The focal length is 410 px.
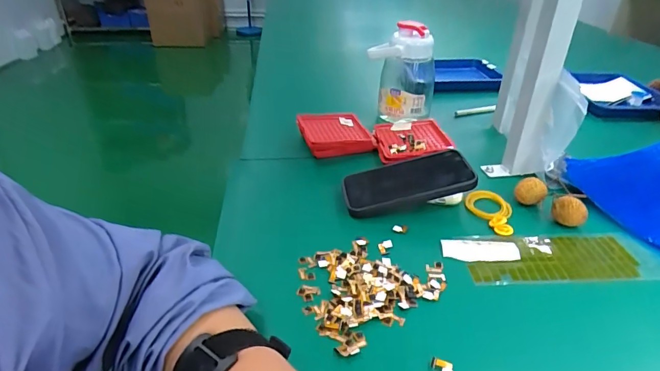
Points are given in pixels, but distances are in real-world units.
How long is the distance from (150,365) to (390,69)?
618 mm

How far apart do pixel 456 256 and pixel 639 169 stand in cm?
35.0

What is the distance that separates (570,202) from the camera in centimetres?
46.9

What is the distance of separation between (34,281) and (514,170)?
548 mm

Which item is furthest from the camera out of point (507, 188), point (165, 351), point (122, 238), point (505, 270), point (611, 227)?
point (507, 188)

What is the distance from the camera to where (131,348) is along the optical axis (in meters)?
0.269

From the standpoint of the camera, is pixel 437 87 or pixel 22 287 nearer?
pixel 22 287

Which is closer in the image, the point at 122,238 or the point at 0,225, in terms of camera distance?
the point at 0,225

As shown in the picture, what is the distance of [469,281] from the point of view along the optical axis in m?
0.412

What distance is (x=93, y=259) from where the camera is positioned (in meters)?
0.273

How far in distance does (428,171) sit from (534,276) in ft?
0.548

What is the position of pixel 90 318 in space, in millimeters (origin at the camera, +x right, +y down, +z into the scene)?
(-154, 85, 262)

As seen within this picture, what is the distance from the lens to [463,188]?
1.576 feet

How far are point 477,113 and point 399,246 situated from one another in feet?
1.391

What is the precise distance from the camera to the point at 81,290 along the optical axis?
251mm

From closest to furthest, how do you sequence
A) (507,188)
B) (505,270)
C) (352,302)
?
(352,302) → (505,270) → (507,188)

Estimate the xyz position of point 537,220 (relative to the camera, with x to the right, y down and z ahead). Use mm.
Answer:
(261, 44, 515)

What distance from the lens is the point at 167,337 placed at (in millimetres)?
268

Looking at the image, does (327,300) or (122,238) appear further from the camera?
(327,300)

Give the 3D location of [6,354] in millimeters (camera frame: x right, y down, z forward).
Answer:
(-156, 82, 197)

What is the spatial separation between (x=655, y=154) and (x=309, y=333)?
61.0 cm

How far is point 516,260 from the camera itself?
435 millimetres

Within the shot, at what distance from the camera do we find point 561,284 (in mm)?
406
